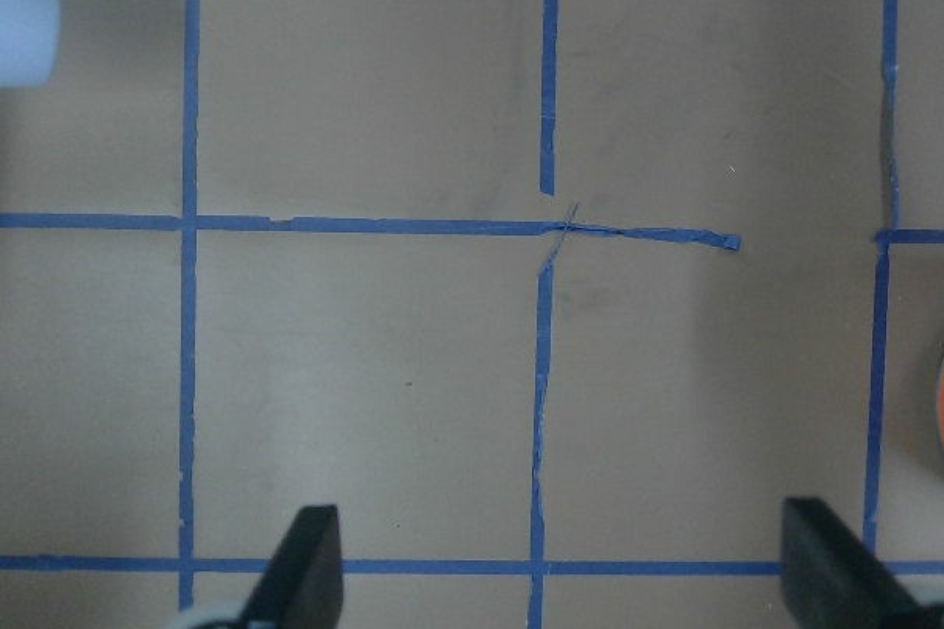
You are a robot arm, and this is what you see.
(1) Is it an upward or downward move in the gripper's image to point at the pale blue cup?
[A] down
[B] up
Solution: B
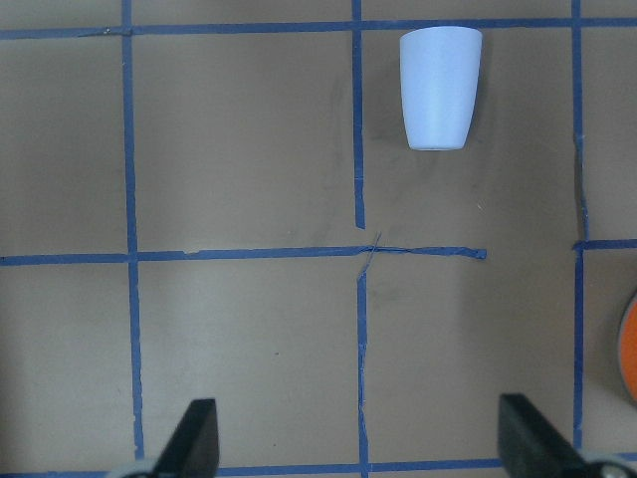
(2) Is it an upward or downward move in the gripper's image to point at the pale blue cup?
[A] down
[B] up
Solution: B
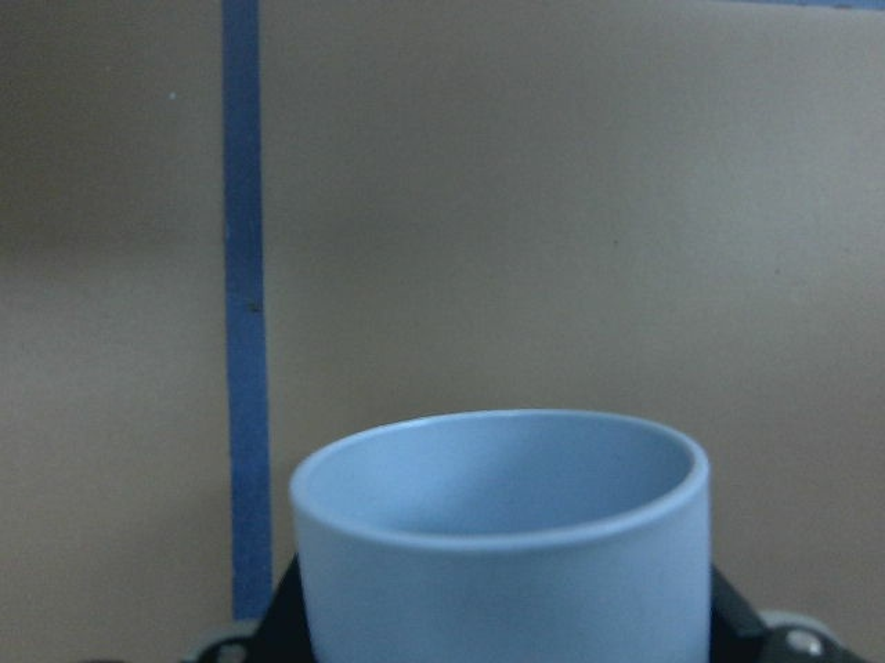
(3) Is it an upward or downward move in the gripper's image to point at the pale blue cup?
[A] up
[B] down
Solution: A
